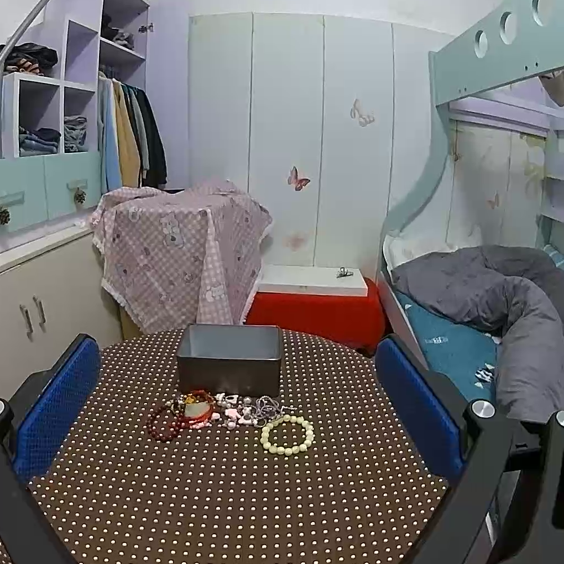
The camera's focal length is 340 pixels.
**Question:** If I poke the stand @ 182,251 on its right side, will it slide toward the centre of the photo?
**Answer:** no

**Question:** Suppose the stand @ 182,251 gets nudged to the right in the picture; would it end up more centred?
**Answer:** yes

